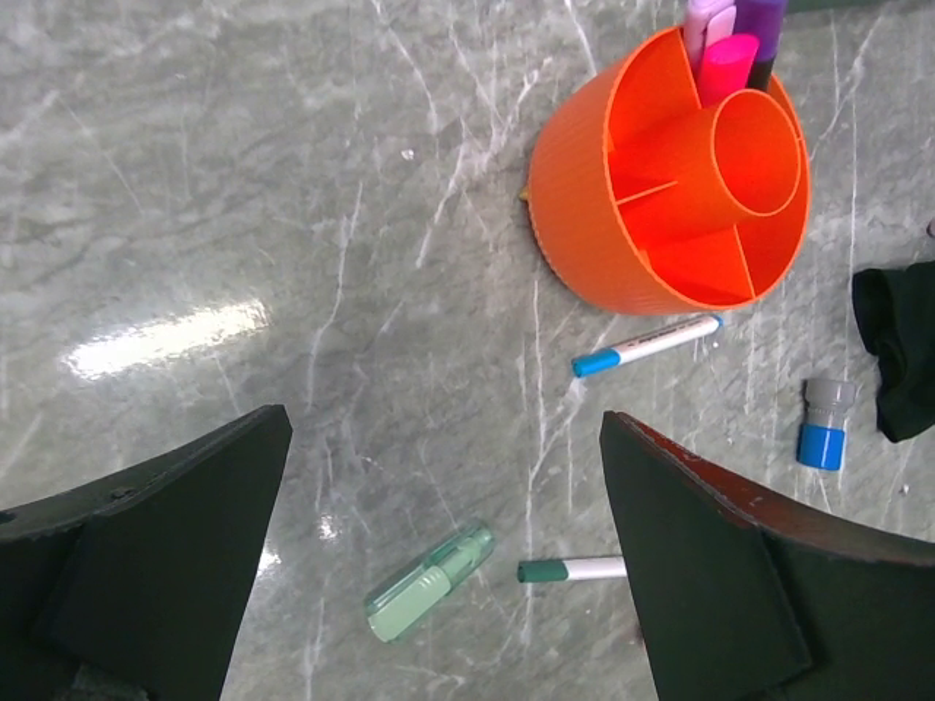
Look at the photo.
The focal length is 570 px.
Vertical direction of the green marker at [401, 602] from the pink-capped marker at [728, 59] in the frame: down
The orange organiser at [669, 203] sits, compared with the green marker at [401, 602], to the right in the photo.
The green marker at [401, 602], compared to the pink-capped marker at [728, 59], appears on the left side in the image.
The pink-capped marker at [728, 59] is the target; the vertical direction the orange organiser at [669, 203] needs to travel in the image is up.
